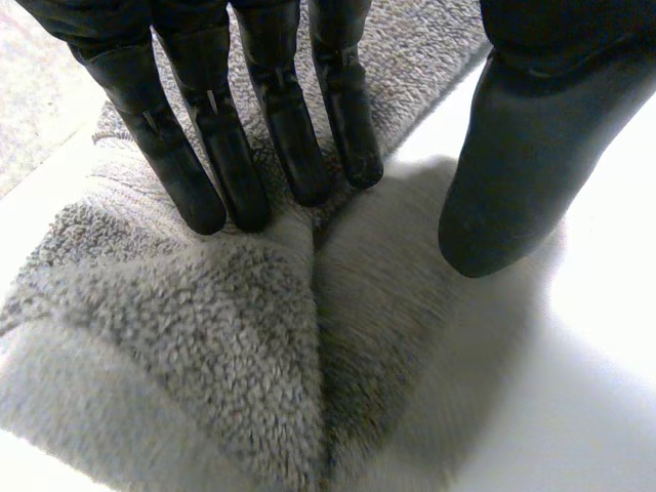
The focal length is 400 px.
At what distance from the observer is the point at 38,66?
554mm

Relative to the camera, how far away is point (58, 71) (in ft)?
1.86

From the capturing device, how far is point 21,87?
0.55 metres

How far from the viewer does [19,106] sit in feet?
1.82

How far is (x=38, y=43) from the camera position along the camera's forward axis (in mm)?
546

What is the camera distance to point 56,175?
0.53 m

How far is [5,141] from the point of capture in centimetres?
55.9
